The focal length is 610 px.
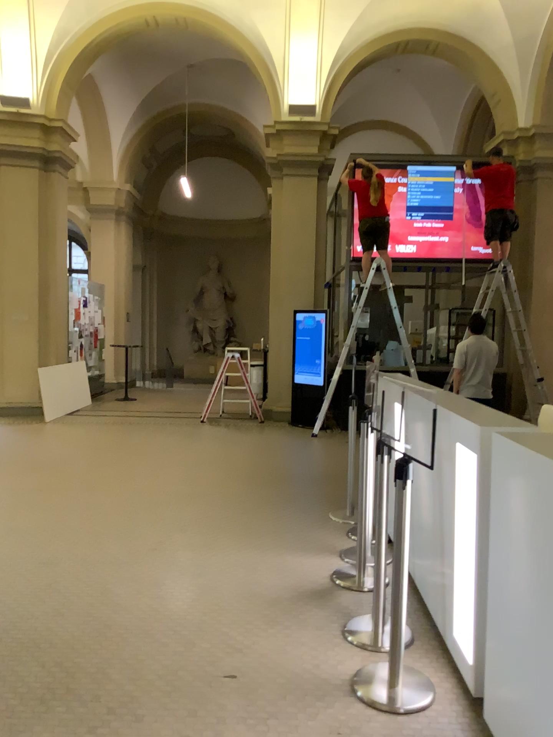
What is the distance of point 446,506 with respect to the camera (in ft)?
9.25

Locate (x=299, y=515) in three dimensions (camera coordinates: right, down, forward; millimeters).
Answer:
(175, 1190, 4855)

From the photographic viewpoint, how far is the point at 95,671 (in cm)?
265

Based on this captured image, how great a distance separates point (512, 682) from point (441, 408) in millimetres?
1177

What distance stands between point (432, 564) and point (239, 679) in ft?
3.59

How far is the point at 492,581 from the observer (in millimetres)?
2166

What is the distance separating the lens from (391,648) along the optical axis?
2471 millimetres

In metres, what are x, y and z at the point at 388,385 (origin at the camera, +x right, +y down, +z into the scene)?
(0.55, 0.10, 3.00)

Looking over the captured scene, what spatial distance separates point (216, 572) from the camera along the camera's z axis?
12.1ft

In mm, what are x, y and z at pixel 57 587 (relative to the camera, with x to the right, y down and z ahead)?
(-1258, 1264, 3475)

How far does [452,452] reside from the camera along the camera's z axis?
107 inches

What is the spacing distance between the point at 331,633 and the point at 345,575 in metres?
0.55

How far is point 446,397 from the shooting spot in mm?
2816

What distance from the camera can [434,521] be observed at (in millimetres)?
3027

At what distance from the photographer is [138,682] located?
101 inches
